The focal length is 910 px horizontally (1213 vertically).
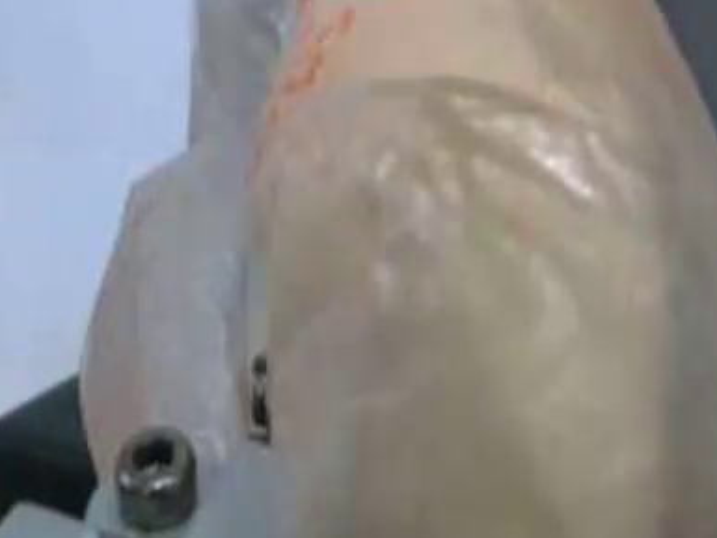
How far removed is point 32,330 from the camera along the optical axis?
828 millimetres

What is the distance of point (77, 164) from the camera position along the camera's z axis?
79.2 centimetres

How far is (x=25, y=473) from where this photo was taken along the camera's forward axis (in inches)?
26.56

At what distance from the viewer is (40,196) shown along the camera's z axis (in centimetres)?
80.9

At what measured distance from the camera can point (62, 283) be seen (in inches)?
31.95

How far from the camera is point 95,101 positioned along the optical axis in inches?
30.67
